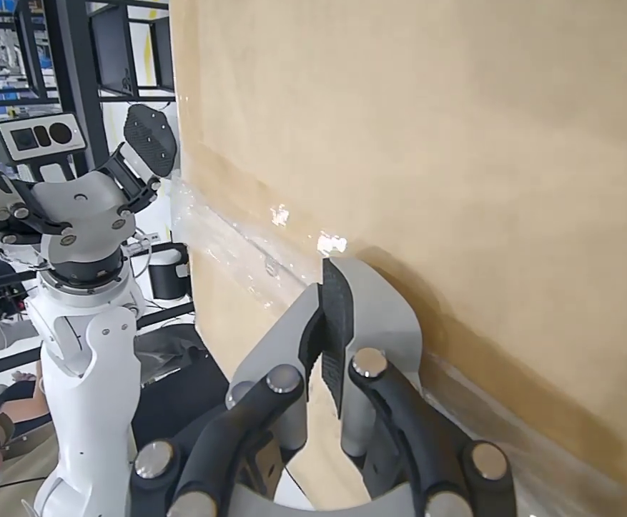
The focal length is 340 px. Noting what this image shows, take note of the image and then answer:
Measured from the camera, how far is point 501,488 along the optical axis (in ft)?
0.195

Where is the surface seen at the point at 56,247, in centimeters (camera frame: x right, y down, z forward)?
(-18.2, -0.7, 25.2)

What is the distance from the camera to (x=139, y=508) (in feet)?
0.198

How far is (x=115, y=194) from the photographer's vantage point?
10.52 inches

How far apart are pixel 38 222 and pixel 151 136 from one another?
92 millimetres

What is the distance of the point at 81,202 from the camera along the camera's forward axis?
0.833 ft

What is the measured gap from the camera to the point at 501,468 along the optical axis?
6.1 centimetres

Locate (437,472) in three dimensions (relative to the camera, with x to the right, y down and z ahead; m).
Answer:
(0.022, 0.038, 0.060)

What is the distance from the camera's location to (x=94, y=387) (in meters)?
0.356

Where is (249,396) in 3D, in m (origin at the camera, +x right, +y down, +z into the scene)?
(-0.015, 0.031, 0.079)

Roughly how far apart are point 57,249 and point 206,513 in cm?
26.3

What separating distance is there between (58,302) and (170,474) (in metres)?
0.312

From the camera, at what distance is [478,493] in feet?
0.195

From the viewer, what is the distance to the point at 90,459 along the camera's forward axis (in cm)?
38.2

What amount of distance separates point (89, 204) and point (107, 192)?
0.053 ft

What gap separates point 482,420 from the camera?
0.350ft
